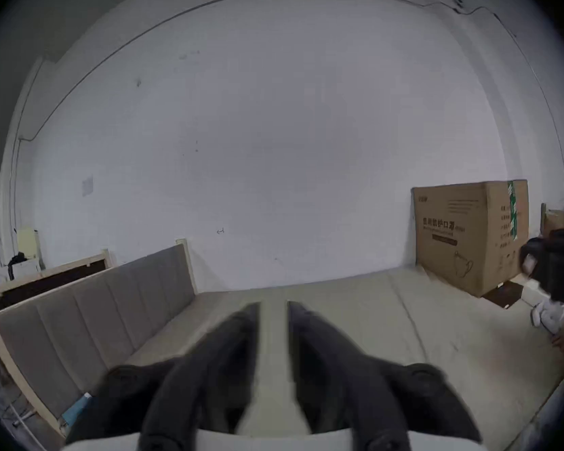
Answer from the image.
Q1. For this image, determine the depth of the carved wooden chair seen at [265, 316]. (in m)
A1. I can't find the carved wooden chair in this picture.

Q2. Find a wall. Give the pixel, then the depth in m.
A2. [281, 141], 1.07 m

